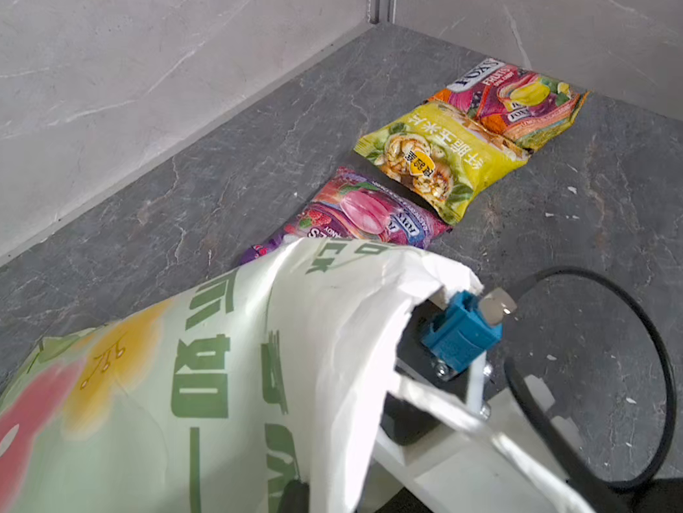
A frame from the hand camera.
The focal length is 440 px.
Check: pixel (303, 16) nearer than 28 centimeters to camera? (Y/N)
N
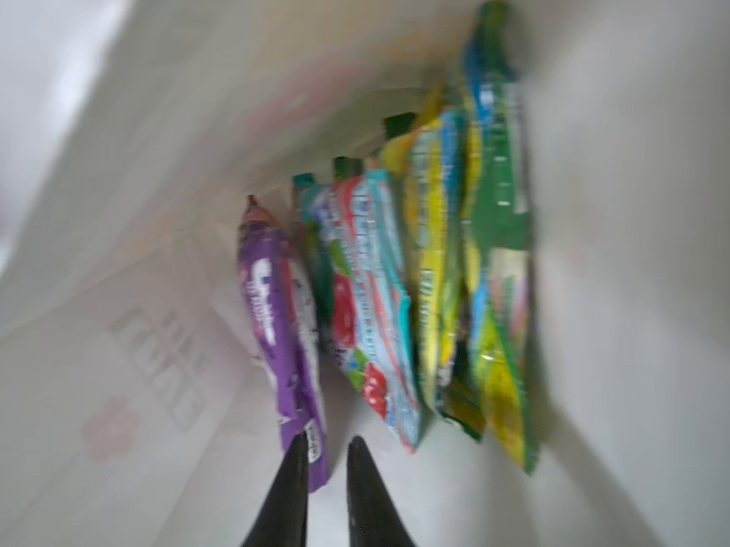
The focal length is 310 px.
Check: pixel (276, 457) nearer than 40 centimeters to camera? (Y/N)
Y
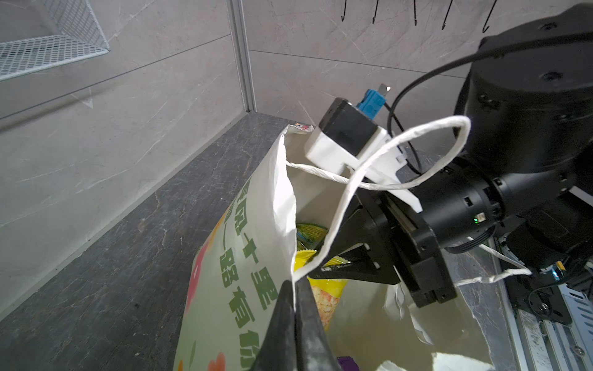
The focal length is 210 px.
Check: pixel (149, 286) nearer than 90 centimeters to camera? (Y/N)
Y
